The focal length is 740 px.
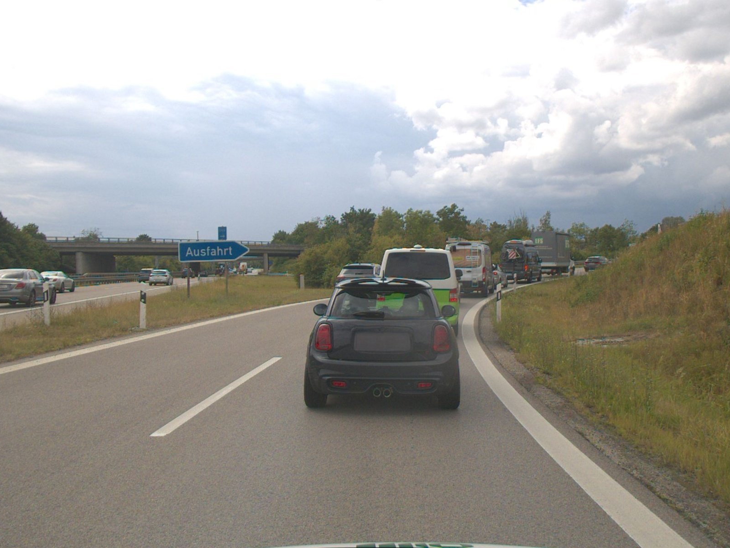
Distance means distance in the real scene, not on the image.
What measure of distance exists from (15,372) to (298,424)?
5387 millimetres

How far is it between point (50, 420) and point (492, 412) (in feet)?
15.1

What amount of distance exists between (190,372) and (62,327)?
8.55 meters

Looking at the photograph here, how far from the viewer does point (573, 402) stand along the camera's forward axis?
8.94 m

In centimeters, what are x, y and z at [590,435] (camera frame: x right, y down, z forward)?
(225, 153, 731)

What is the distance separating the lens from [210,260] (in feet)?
120

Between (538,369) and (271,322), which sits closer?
(538,369)

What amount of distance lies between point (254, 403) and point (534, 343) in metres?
7.07

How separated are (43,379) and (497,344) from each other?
366 inches

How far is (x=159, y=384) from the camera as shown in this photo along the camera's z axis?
384 inches

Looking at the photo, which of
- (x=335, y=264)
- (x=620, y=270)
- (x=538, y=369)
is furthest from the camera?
(x=335, y=264)

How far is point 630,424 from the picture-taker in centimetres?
747

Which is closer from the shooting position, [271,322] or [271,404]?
[271,404]

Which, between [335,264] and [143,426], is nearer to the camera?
[143,426]

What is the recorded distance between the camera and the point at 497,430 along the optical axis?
23.5ft

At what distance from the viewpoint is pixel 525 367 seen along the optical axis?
12021 mm

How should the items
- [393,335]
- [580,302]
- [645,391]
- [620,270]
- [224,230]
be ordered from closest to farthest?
[393,335]
[645,391]
[580,302]
[620,270]
[224,230]

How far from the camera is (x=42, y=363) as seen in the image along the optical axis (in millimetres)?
11654

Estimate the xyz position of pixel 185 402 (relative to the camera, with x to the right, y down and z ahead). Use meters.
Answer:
(-2.06, 1.40, 8.47)

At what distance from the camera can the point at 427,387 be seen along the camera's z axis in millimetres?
7703

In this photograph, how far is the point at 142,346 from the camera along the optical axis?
14.3 metres

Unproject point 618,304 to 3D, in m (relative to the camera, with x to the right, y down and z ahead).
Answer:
(7.47, 0.87, 21.59)

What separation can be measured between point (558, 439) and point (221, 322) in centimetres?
1425
